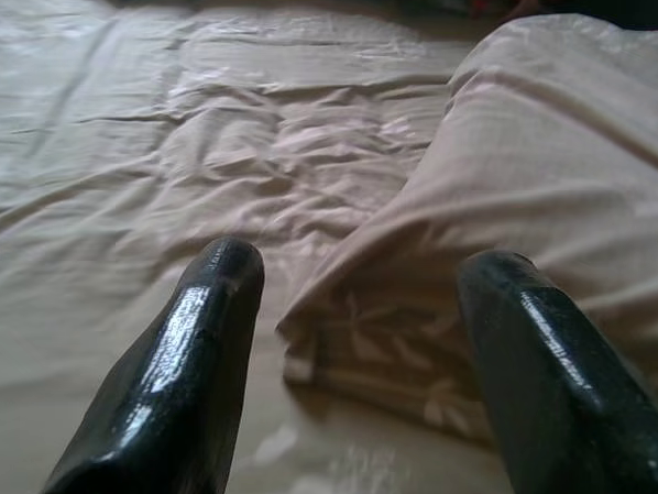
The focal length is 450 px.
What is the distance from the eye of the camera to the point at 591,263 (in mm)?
272

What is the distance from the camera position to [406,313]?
313 mm

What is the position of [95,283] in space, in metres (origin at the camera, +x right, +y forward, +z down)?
(-0.203, 0.386, 0.032)

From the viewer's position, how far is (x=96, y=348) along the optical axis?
340 millimetres

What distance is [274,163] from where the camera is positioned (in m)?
0.53

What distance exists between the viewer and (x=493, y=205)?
11.99 inches

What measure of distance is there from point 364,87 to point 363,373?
0.50 metres

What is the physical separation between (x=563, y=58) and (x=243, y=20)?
1.979 ft

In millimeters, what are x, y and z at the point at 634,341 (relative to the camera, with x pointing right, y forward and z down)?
(173, 250, 54)

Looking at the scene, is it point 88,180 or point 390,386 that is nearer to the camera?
point 390,386

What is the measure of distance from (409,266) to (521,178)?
0.12 meters

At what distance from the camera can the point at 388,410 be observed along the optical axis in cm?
31.0

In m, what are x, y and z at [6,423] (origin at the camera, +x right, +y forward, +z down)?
(-0.215, 0.295, 0.117)

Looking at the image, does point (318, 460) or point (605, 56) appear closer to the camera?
point (318, 460)

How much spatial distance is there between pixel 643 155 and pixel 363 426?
1.026 feet

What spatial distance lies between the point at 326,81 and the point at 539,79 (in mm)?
329

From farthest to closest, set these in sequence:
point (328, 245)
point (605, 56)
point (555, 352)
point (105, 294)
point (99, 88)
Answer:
point (99, 88), point (605, 56), point (328, 245), point (105, 294), point (555, 352)

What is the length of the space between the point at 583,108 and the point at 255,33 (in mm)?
606

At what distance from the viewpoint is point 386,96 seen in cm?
67.8

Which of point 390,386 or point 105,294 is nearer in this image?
point 390,386

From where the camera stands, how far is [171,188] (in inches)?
19.22

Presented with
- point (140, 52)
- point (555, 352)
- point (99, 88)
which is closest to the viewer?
point (555, 352)

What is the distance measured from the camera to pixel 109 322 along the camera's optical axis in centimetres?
35.7
